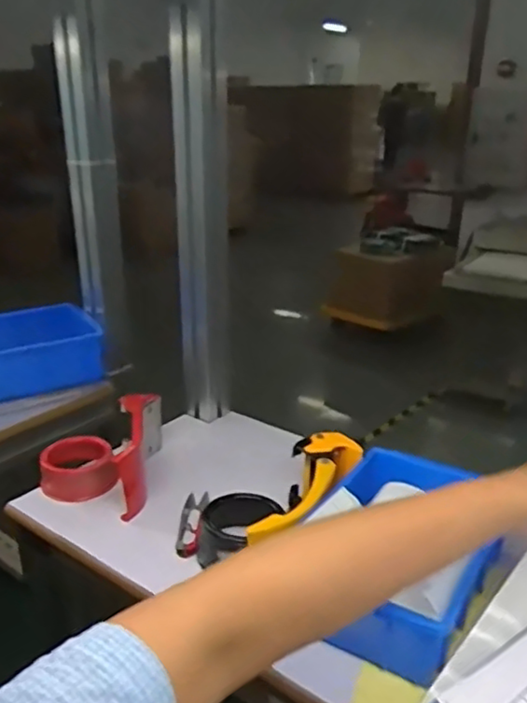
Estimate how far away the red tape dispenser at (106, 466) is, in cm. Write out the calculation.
Endpoints: (126, 394), (126, 522)
Real span ≈ 13.1 cm
Span in pixels = 522 - 394 = 128 px
Focal length ≈ 670 px
Depth = focal length × real span / span in pixels = 670 × 13.1 / 128 = 68.6 cm
